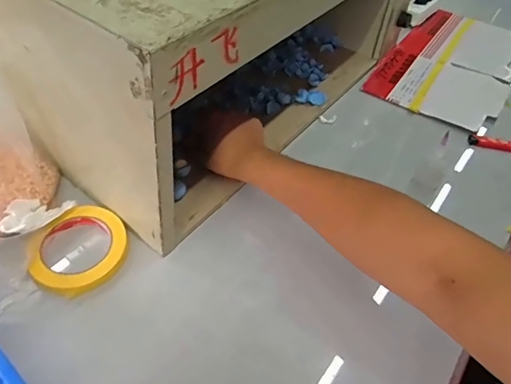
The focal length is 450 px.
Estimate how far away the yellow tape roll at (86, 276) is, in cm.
52.7
